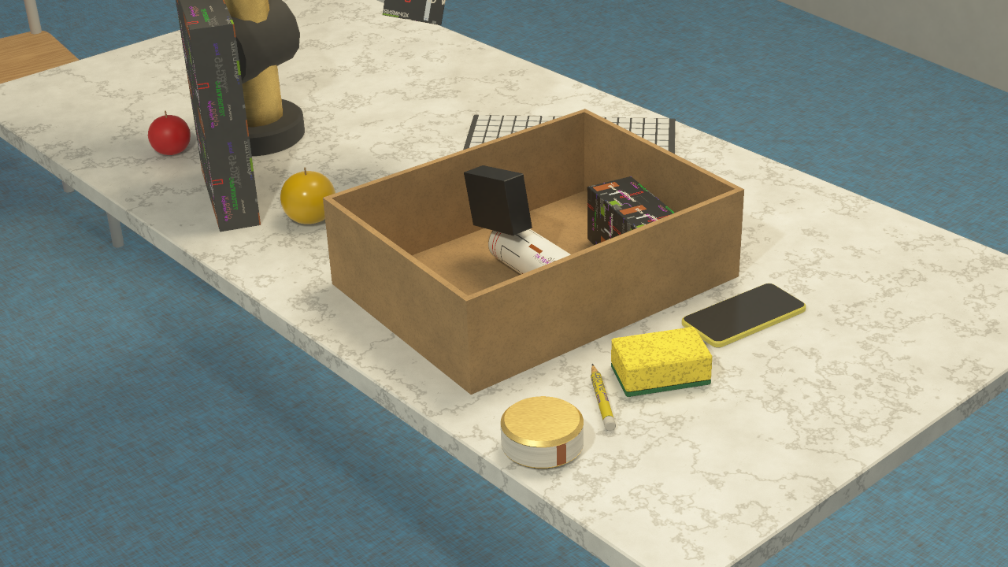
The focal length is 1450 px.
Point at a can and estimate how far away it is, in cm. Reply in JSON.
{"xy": [542, 432], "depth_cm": 145.6}
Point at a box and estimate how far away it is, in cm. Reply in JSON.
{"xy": [498, 200], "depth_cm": 173.5}
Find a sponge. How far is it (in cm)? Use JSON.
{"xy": [661, 361], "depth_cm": 155.2}
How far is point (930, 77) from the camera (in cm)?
446.8
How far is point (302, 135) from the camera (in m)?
2.140
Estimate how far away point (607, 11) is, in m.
5.041
